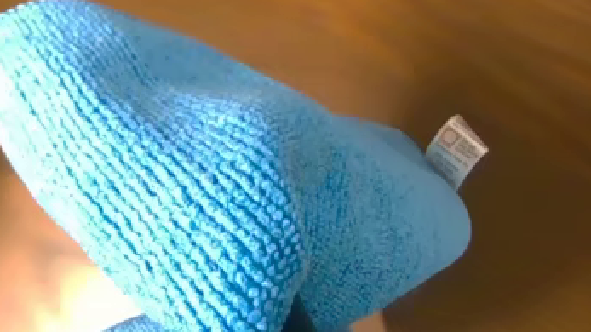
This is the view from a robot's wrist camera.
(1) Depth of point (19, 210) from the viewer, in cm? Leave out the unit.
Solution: 36.4
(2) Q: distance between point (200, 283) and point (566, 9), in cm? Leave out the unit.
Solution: 31.7
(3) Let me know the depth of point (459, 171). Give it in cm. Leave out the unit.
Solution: 32.0
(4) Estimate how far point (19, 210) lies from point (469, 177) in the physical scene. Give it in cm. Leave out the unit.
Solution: 28.9
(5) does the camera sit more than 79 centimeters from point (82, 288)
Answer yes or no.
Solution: No
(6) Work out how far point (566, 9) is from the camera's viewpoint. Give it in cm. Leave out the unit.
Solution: 32.6
